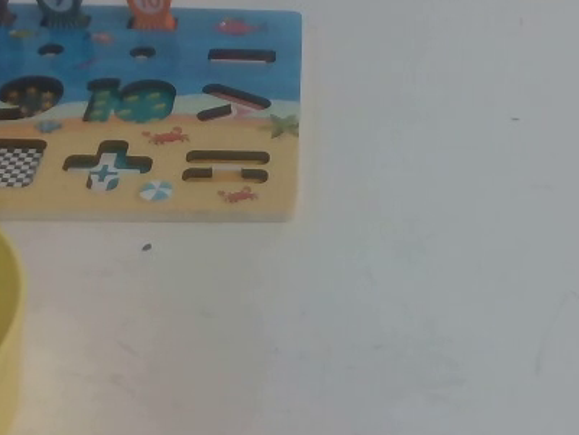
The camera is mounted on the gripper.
### What's the range from the camera to the point at (199, 376)?
(A) 289 mm (B) 28 mm (C) 62 mm (D) 133 mm
(A)

### Give me the difference in range between the point at (241, 67) and the point at (163, 356), the first being farther.
(A) 45 mm (B) 152 mm (C) 83 mm
(B)

### Which is at less depth: the point at (309, 175) or the point at (9, 6)?
(A) the point at (309, 175) (B) the point at (9, 6)
(A)

### the depth at the point at (555, 229)?
(A) 692 mm (B) 349 mm
(B)

### If I'm looking through this camera, how far away is the point at (569, 356)?
(A) 147 mm (B) 293 mm
(B)

